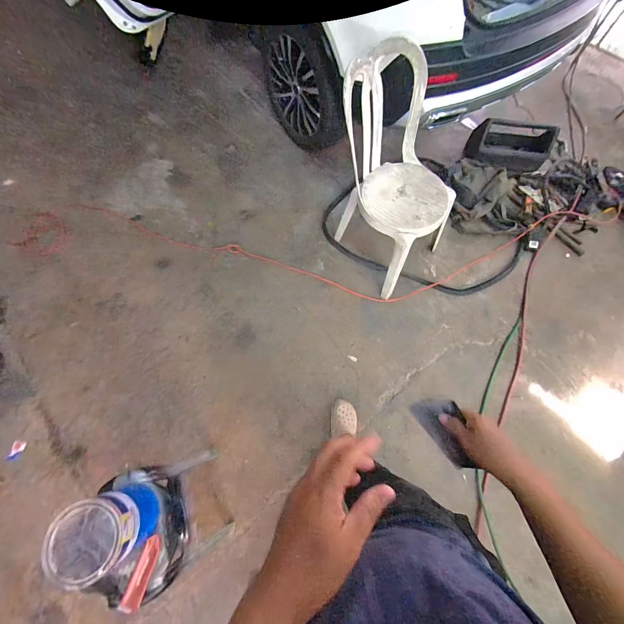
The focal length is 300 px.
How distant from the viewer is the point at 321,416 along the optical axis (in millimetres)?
1415

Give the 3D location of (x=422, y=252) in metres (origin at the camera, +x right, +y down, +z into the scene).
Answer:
(0.648, -0.346, 1.765)

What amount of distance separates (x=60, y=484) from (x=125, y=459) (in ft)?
0.908

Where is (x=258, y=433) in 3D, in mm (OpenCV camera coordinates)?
(-239, 544, 1353)

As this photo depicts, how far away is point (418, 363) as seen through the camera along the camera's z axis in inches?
59.76

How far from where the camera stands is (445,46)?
4.343ft

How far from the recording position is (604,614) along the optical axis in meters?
0.336

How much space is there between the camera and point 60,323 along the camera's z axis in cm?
167.6

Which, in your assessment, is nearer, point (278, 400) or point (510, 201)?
point (278, 400)

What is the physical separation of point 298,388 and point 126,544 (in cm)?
87.7

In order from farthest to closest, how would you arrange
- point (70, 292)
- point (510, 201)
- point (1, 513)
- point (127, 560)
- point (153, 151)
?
point (153, 151), point (510, 201), point (70, 292), point (1, 513), point (127, 560)

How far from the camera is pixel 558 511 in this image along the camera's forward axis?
0.397 metres

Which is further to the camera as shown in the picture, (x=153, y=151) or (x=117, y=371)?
(x=153, y=151)

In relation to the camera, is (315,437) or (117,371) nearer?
(315,437)

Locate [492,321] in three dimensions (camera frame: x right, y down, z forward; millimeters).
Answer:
(969, 50, 1617)

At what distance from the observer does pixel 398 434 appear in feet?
4.537

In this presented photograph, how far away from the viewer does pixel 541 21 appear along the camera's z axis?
144.2 centimetres

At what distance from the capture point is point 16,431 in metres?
1.348

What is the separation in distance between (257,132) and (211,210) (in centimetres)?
78.6

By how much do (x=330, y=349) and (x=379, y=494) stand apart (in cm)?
129.2

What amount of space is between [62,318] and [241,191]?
4.326ft

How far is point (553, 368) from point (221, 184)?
2.257 metres

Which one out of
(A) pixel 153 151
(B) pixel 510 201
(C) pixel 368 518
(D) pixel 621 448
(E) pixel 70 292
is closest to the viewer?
(C) pixel 368 518
